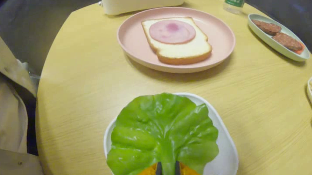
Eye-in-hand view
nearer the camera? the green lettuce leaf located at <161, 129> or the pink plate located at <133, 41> the green lettuce leaf
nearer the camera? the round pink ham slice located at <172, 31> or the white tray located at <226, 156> the white tray
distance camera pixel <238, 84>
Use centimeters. ~19.7 cm
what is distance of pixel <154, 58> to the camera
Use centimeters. ~21.4 cm
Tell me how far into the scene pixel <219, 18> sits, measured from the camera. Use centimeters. ~31.7 cm
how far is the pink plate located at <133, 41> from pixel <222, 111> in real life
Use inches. ~7.7 in
